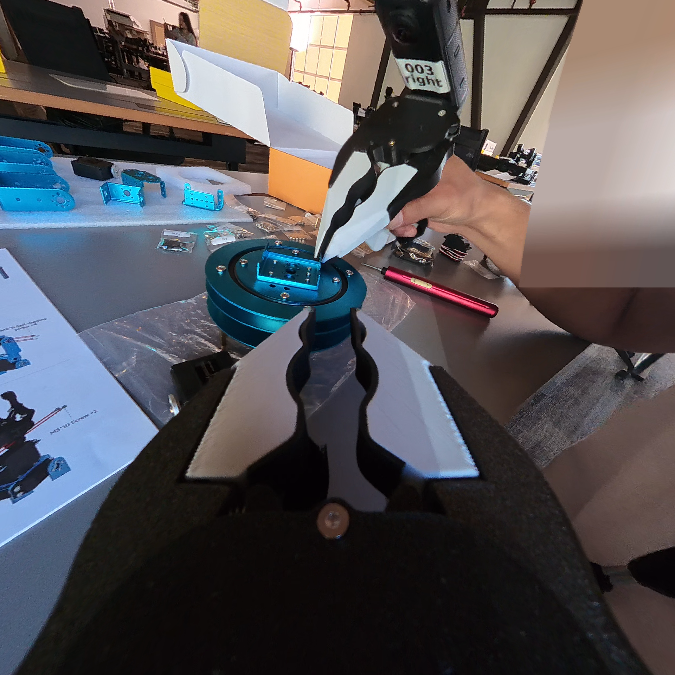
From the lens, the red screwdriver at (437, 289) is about 397 millimetres away.
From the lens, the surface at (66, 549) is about 131 millimetres away.
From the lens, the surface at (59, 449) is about 160 millimetres away.
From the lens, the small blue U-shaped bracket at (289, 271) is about 217 millimetres away.
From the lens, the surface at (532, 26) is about 4698 millimetres away.
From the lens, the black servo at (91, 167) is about 432 millimetres away.
